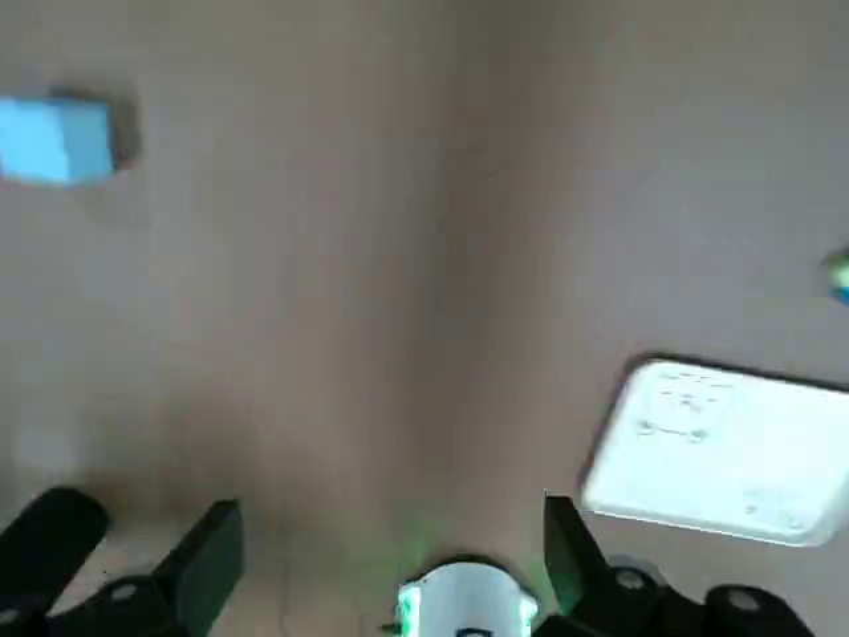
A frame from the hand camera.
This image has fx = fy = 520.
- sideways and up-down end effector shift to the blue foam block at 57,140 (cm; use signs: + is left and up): +28.6, +16.8
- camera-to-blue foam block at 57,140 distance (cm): 40.5
